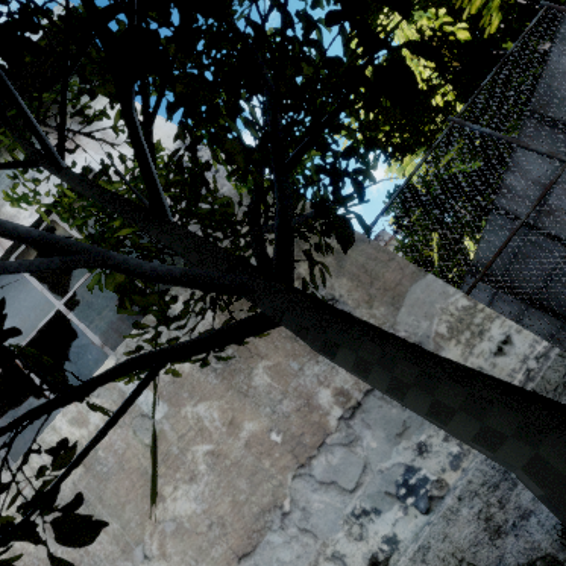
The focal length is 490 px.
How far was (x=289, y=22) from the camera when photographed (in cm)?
377

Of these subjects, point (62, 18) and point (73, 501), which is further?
point (62, 18)

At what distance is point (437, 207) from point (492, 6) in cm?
1296

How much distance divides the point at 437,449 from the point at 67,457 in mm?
3541

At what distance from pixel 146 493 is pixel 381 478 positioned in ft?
8.52

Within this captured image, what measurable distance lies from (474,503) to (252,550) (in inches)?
88.7

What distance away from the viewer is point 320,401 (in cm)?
532

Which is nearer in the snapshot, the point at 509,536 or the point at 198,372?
the point at 509,536

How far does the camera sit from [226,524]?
4926mm

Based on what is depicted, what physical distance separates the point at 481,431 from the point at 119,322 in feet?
30.1

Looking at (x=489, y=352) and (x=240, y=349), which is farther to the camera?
(x=240, y=349)

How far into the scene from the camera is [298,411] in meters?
5.32

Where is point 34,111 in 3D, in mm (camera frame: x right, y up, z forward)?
(-3030, 2051, 5928)

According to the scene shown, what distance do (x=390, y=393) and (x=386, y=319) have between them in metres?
3.62

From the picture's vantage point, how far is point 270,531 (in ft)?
15.8

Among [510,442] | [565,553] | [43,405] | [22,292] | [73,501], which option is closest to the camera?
[510,442]

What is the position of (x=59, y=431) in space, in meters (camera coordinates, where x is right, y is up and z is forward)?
(-2.77, -1.85, 5.72)

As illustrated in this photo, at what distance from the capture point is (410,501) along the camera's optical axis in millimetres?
4738

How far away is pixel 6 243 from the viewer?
23.6ft

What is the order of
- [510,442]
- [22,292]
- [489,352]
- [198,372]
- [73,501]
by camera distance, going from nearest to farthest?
[510,442]
[73,501]
[489,352]
[198,372]
[22,292]

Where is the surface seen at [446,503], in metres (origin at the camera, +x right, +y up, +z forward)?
(1.60, -2.17, 4.68)

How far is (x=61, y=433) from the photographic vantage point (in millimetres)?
5709

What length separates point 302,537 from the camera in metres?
4.75
